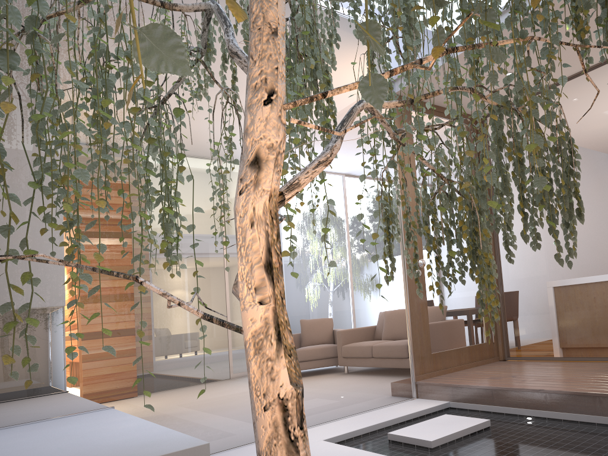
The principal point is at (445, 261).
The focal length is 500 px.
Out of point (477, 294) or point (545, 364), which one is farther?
point (545, 364)

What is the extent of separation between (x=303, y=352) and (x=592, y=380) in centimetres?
199

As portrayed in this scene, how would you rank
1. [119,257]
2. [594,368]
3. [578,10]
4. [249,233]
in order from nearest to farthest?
1. [249,233]
2. [578,10]
3. [119,257]
4. [594,368]

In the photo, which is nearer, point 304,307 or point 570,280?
point 304,307

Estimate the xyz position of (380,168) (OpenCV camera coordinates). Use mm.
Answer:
(-546, -773, 4131)

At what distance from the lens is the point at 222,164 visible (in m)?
3.23

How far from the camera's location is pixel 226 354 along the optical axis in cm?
311

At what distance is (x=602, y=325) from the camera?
13.6ft

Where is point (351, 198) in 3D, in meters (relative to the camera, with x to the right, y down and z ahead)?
(-0.73, -0.49, 3.90)

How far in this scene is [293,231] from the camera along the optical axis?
11.6ft

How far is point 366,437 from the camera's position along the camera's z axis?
10.5ft

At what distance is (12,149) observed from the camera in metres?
2.51

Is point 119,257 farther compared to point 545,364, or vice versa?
point 545,364

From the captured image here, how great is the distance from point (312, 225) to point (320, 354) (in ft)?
3.06

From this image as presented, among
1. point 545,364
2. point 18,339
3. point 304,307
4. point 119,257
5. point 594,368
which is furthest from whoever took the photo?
point 545,364

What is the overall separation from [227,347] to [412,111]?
2.53 metres

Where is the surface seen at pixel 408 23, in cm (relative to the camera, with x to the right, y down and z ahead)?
(-14, -82, 173)

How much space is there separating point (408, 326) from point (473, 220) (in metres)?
2.54

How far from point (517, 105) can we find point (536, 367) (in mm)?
3031

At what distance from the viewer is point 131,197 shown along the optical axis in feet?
9.35

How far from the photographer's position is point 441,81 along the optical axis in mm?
4181

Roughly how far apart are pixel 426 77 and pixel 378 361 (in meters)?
2.83

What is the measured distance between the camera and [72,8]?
1.29 metres
